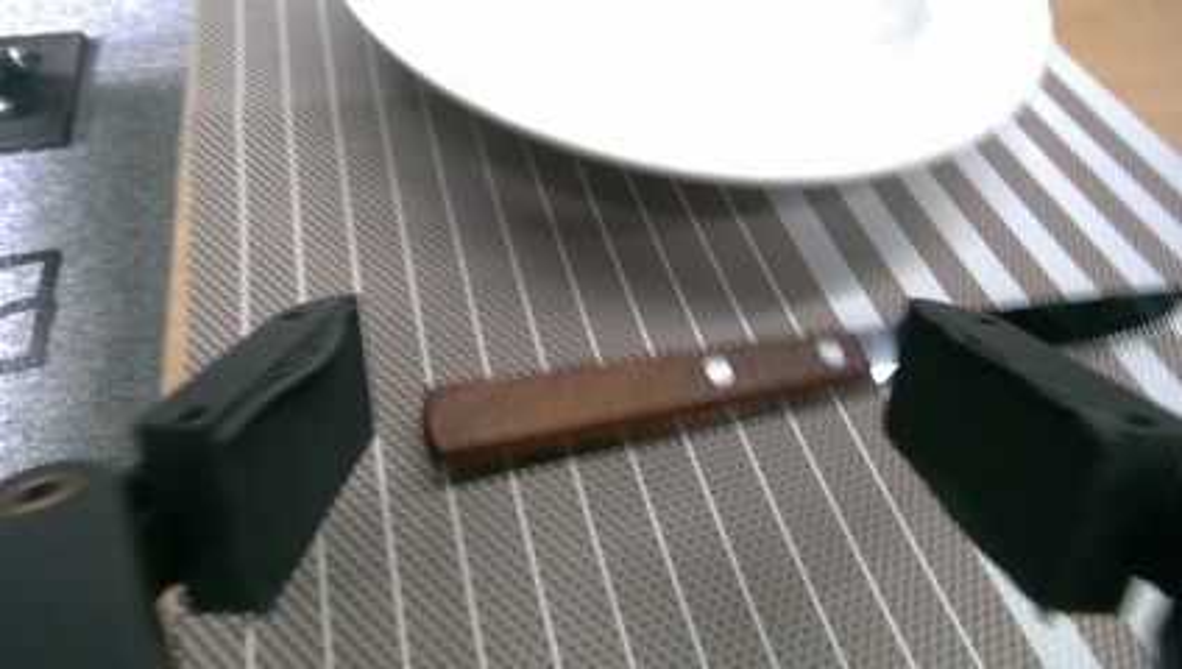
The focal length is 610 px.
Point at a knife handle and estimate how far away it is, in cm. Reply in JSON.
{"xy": [497, 419], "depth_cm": 12.3}
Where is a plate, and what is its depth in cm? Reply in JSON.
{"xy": [762, 90], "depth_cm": 18.7}
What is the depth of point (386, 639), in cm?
10.8
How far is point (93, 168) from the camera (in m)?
0.92
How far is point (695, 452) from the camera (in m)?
0.13
